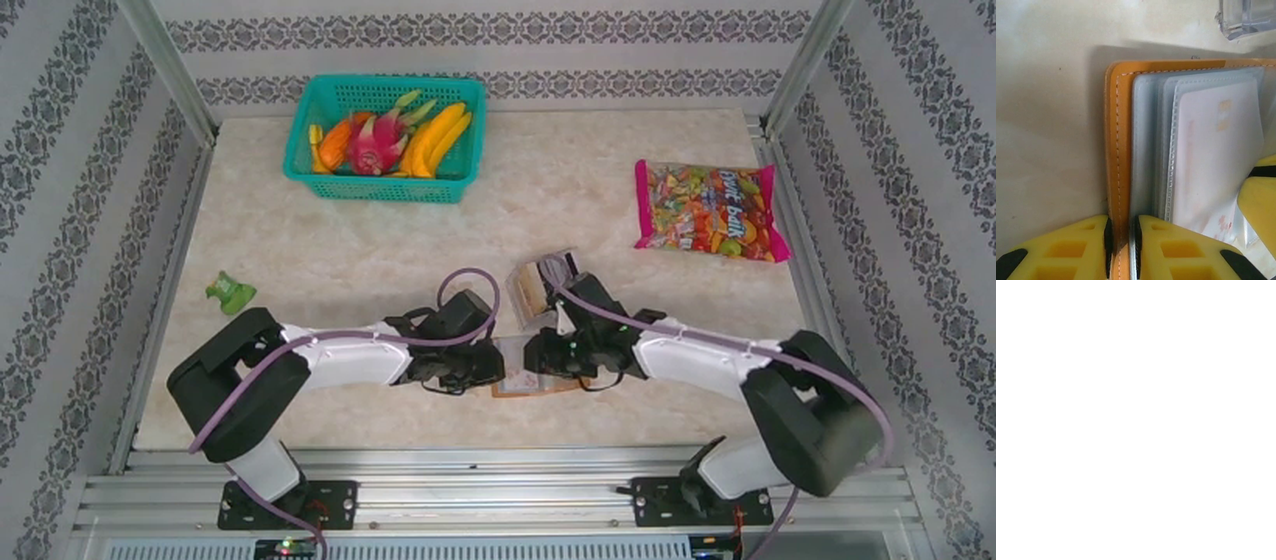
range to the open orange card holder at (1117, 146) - 7.6 centimeters
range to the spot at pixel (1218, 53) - 10.1 centimeters
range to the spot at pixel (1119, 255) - 8.8 centimeters
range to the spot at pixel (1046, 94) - 6.7 centimeters
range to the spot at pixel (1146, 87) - 7.3 centimeters
